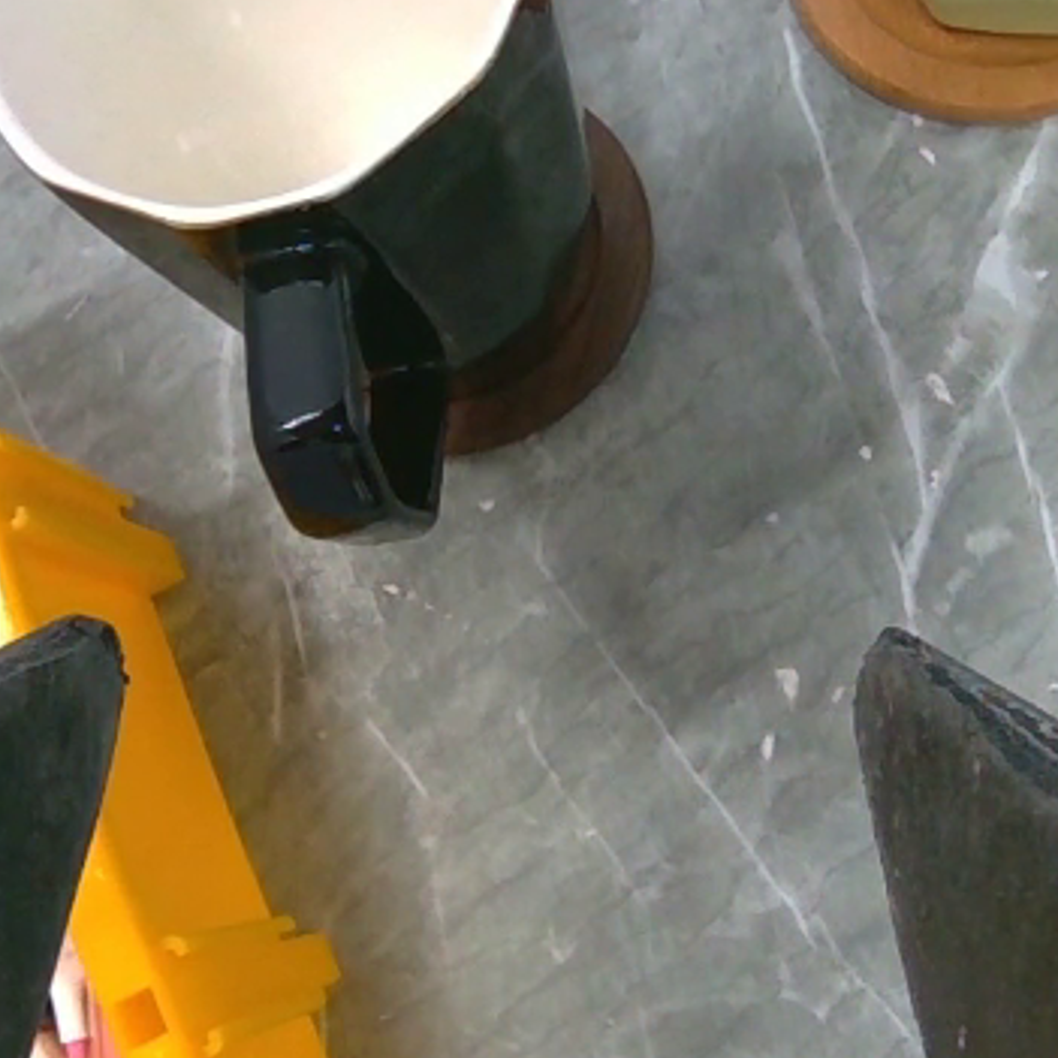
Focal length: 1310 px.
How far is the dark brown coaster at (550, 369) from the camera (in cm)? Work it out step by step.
Real span ≈ 6.7 cm
Edges: (500, 444), (635, 171)
Apparent span = √((635 - 500)² + (444 - 171)²) = 305 px
Depth = focal length · real span / apparent span = 1310 · 6.7 / 305 = 28.8 cm
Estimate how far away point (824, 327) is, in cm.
27.2
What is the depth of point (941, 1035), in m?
0.12
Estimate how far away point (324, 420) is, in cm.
17.3
